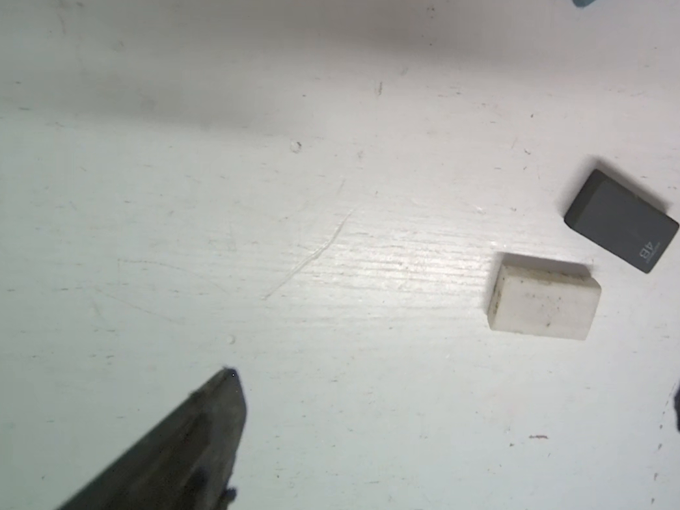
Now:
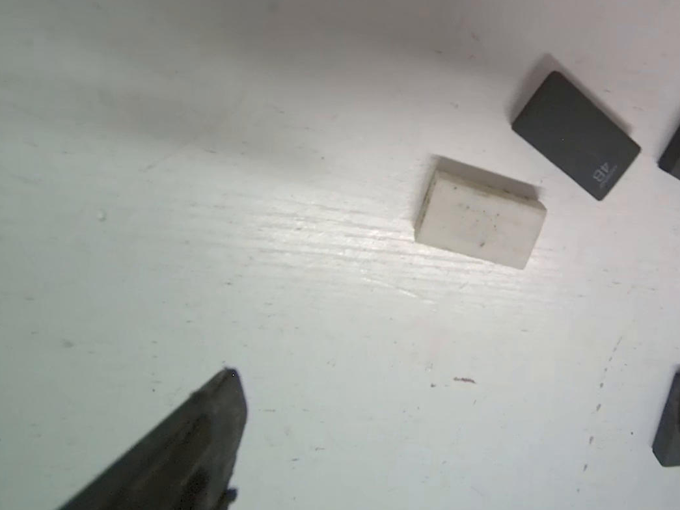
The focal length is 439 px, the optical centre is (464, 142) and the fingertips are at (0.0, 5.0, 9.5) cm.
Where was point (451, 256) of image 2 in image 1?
[521, 336]
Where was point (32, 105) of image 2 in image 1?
[176, 260]
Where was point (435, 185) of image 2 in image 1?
[503, 280]
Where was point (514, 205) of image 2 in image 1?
[573, 288]
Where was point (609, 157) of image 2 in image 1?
[652, 236]
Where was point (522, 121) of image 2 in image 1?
[572, 215]
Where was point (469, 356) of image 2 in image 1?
[541, 416]
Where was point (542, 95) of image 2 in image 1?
[587, 192]
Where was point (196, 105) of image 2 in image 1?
[303, 242]
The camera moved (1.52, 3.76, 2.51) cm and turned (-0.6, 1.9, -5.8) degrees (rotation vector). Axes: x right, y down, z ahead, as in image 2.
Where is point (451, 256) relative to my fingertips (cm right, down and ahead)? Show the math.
Match in image 1: (521, 336)
Lens distortion: small, but non-square pixels can throw off triangulation
Estimated depth ≈ 17.2 cm
Right of the camera ≈ -0.5 cm
Down from the camera ≈ 4.2 cm
Offset = (right, down, depth) - fingertips = (-0.5, 4.2, 17.2) - (0.0, 5.0, 9.5) = (-0.5, -0.8, 7.7) cm
Between the fingers? no
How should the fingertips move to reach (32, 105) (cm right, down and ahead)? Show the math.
Match in image 1: (176, 260)
Lens distortion: small, but non-square pixels can throw off triangulation
Estimated depth ≈ 13.0 cm
Right of the camera = (x - centre x) × depth / focal length = (32 - 464) × 13.0 / 439 = -12.8 cm
Down from the camera = (y - centre y) × depth / focal length = (105 - 142) × 13.0 / 439 = -1.1 cm
Offset = (right, down, depth) - fingertips = (-12.8, -1.1, 13.0) - (0.0, 5.0, 9.5) = (-12.8, -6.1, 3.5) cm
Between the fingers? no
